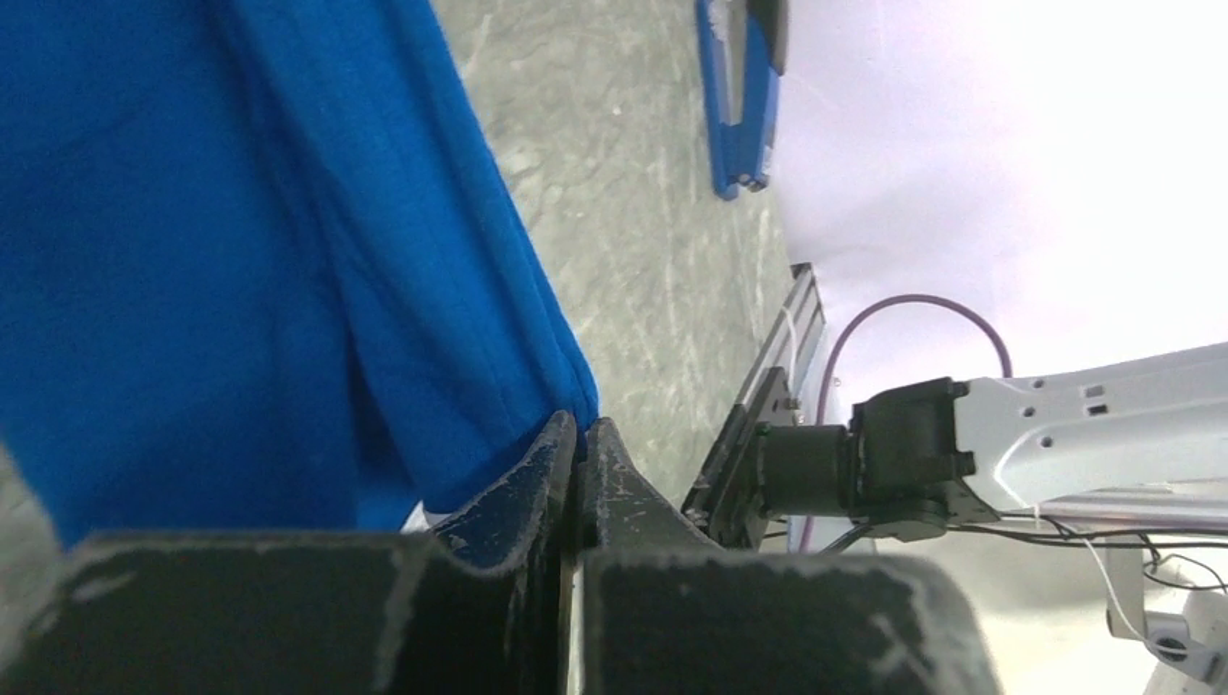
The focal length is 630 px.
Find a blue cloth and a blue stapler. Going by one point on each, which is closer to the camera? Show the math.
Blue cloth: at (291, 361), depth ~ 15.9 cm
Blue stapler: at (727, 28), depth ~ 45.0 cm
Compare the depths: 15.9 < 45.0
Answer: blue cloth
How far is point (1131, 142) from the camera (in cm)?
48.8
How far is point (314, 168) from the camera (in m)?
0.152
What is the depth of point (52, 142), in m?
0.127
